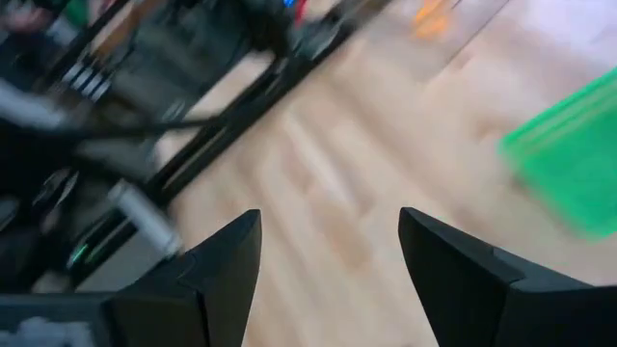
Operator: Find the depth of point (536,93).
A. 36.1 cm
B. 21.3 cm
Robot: A. 36.1 cm
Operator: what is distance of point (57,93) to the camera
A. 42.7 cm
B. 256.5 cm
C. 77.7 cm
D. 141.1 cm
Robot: D. 141.1 cm
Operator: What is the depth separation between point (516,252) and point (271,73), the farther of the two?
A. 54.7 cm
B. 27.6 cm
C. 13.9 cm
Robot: B. 27.6 cm
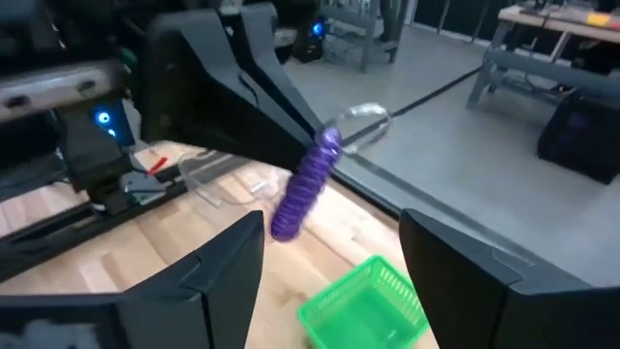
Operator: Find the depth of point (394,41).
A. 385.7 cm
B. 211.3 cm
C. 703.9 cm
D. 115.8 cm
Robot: A. 385.7 cm
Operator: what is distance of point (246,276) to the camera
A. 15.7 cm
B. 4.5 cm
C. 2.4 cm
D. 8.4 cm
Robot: D. 8.4 cm
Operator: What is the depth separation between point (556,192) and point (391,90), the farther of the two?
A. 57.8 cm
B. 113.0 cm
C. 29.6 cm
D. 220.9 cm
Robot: B. 113.0 cm
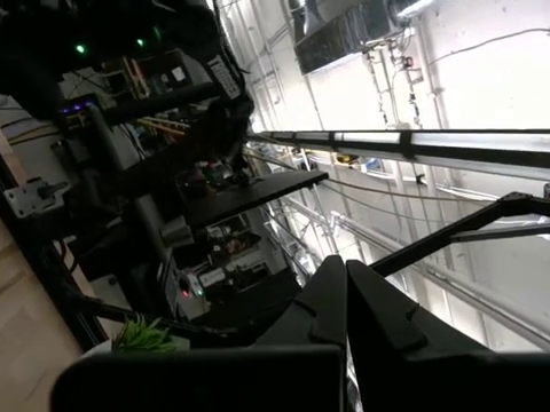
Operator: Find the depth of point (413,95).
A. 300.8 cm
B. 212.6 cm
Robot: A. 300.8 cm
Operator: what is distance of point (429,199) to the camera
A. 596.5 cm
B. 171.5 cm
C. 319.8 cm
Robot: C. 319.8 cm
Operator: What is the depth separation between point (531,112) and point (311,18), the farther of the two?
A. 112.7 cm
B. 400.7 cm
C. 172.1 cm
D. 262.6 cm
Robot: C. 172.1 cm
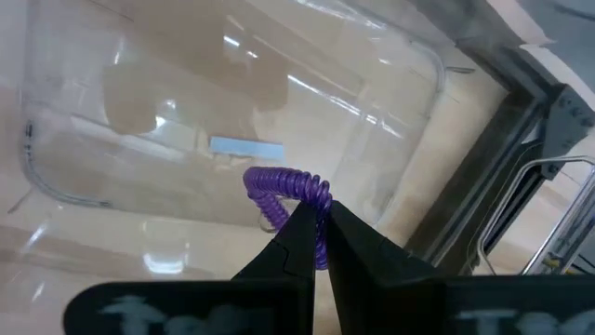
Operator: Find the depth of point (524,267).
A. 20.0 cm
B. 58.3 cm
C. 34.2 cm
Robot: C. 34.2 cm
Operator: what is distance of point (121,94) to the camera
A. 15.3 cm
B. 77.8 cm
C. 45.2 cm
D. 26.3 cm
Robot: A. 15.3 cm
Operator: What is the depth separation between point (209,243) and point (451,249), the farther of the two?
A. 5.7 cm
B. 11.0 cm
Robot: A. 5.7 cm
